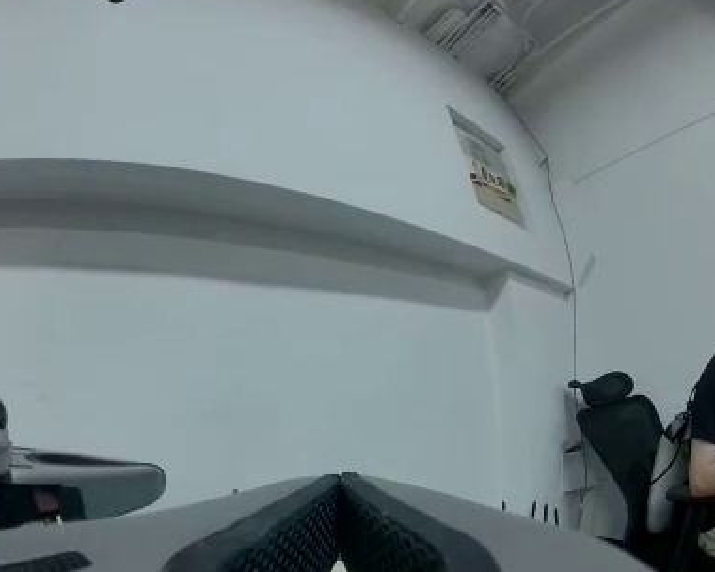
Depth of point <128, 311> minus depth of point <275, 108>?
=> -17.8 centimeters
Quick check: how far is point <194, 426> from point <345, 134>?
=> 79.6 centimeters
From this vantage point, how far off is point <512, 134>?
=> 162.7 centimeters
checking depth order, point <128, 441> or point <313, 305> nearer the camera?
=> point <128, 441>
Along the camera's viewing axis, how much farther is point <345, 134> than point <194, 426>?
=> 27.8 centimeters
